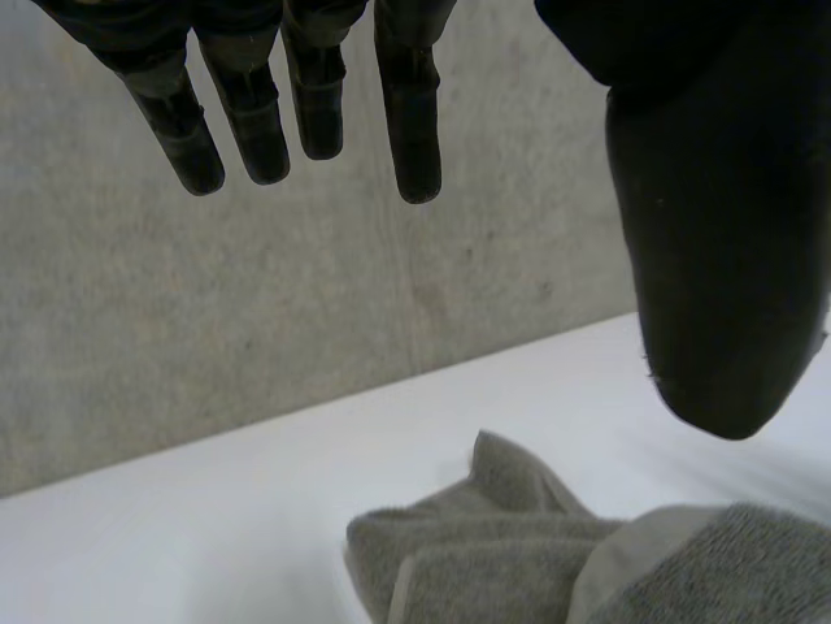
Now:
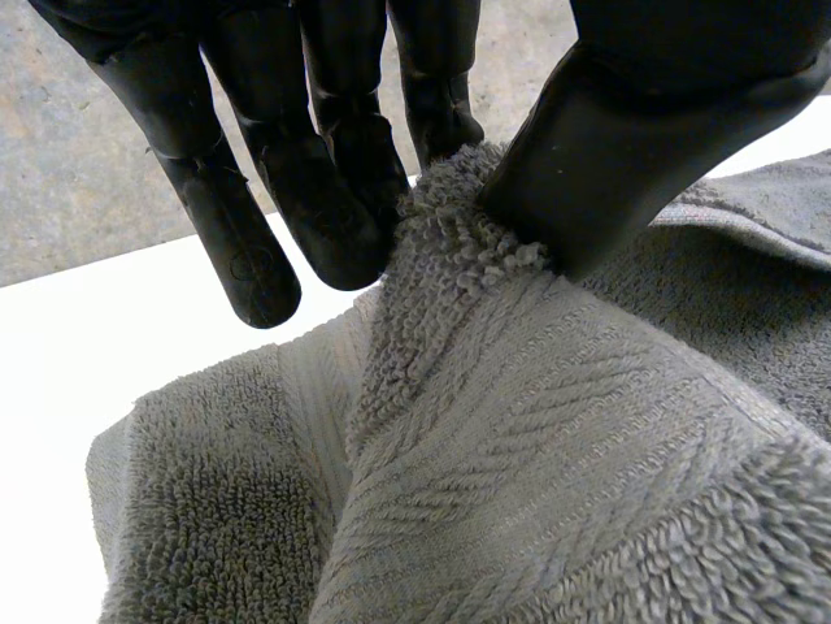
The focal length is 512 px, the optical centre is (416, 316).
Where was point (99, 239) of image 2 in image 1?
[198, 422]
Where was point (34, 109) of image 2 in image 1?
[162, 318]
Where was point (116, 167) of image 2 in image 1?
[220, 360]
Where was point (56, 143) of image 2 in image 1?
[175, 344]
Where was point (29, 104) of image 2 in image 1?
[159, 314]
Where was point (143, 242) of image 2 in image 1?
[235, 423]
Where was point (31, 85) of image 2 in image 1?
[163, 299]
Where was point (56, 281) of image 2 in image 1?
[162, 471]
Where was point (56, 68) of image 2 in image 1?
[184, 285]
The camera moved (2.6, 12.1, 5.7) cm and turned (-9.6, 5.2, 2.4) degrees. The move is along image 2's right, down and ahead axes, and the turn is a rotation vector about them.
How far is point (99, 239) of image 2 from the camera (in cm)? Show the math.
Same point in image 1: (198, 422)
Lens distortion: small
Without the rotation = (198, 422) rotated by (9.6, -5.2, -2.4) degrees = (149, 348)
Disparity in y = 348 - 239 = 109 px
Pixels from centre = 348 - 316 = 32 px
Depth = (focal length * move down - pixels from centre * move ahead) / disparity = (512 * 12.1 - 32 * 5.7) / 109 = (6195.2 - 182.4) / 109 = 6012.8 / 109 = 55.2 cm
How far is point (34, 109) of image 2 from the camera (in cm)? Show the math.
Same point in image 1: (162, 318)
Lens distortion: small
Without the rotation = (162, 318) rotated by (9.6, -5.2, -2.4) degrees = (96, 242)
Disparity in y = 242 - 109 = 133 px
Pixels from centre = 242 - 316 = -74 px
Depth = (focal length * move down - pixels from centre * move ahead) / disparity = (512 * 12.1 - (-74) * 5.7) / 133 = (6195.2 - (-421.8)) / 133 = 6617 / 133 = 49.8 cm
